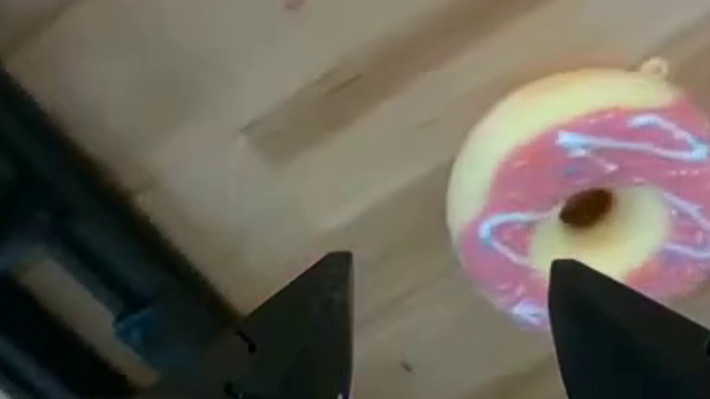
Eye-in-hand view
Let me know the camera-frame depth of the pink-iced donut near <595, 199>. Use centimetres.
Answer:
Looks like 18.6 cm.
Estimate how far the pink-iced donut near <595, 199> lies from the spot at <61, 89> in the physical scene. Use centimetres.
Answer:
Estimated: 16.9 cm.
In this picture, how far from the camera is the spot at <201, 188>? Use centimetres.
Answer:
About 21.0 cm from the camera.
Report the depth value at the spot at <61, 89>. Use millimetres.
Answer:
195 mm, roughly.
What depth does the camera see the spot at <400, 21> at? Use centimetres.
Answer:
I'd say 18.5 cm.
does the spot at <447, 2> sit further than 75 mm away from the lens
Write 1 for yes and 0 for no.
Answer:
1
